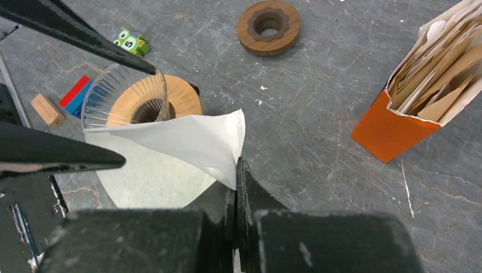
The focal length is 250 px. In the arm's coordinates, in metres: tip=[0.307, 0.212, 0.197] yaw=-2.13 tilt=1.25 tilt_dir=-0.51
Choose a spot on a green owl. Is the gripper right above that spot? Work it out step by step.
Green owl: at (131, 41)
Going straight down, the gripper lands at: (263, 198)
Error right in the picture ≈ -0.223 m
Error up in the picture ≈ 0.278 m
Picture right, in the arm's axes = (cos(yaw), sin(yaw)) = (cos(-2.13), sin(-2.13)) = (-0.531, -0.848)
Picture up, in the arm's axes = (-sin(yaw), cos(yaw)) = (0.848, -0.531)
Move = error right × picture right + error up × picture up = -0.223 × (-0.531, -0.848) + 0.278 × (0.848, -0.531) = (0.354, 0.041) m
Goal = tip + move = (0.307, 0.212) + (0.354, 0.041) = (0.661, 0.253) m
Length of the move = √(0.354² + 0.041²) = 0.356 m
Lined up (within 0.02 m)? 0.356 ≥ 0.02, so no
